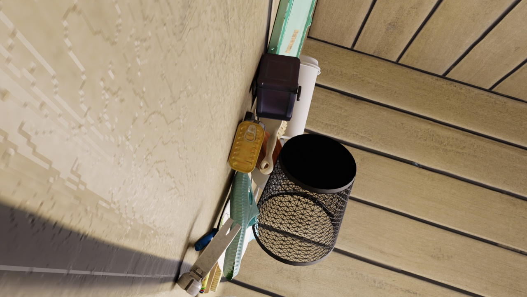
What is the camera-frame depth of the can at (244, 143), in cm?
74.2
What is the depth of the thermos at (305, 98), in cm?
106.1
